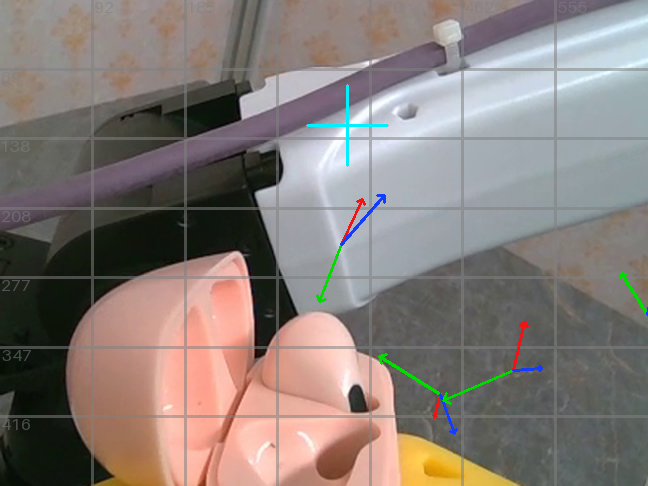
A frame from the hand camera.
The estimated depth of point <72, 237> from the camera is 14.9 centimetres.
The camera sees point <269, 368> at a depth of 8.4 centimetres.
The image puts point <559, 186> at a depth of 17.2 centimetres.
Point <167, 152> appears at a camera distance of 15.1 centimetres.
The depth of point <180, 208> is 14.8 centimetres.
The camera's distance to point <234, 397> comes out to 8.1 centimetres.
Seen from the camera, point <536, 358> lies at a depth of 59.8 centimetres.
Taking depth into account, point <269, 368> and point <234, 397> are 0.6 centimetres apart.
